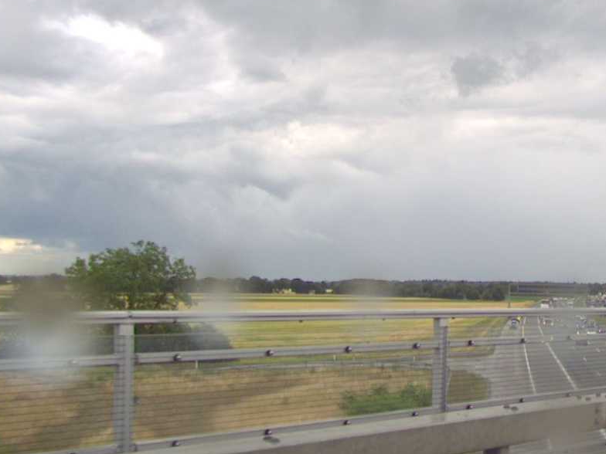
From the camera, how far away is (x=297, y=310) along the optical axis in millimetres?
4097

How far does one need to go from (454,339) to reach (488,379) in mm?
69773

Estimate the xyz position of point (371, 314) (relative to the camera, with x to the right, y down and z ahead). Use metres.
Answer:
(0.39, 0.48, 4.33)

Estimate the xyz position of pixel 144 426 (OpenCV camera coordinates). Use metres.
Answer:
(-10.48, 12.96, 52.42)

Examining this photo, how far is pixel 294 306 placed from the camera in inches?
165

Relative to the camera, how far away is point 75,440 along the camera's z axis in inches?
1953

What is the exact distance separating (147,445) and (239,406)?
57.7ft

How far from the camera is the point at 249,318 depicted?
4.03 metres

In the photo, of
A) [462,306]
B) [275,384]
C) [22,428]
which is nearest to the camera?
[462,306]

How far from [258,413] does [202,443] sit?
11.1 m

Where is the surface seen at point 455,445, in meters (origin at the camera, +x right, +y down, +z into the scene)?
(8.60, 11.86, 41.80)

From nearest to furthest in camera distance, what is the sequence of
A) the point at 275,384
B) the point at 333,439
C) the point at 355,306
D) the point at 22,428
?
1. the point at 355,306
2. the point at 333,439
3. the point at 22,428
4. the point at 275,384

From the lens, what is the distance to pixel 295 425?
147ft

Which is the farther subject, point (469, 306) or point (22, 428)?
point (22, 428)

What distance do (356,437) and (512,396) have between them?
3981 centimetres

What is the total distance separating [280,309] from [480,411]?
52211 mm

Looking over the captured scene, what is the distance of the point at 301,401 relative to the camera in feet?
206

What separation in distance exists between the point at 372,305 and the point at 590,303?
2.14 metres

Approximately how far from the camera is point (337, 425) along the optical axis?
154ft

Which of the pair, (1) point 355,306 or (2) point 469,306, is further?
(2) point 469,306

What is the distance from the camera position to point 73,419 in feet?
181

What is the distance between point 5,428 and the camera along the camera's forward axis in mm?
52394
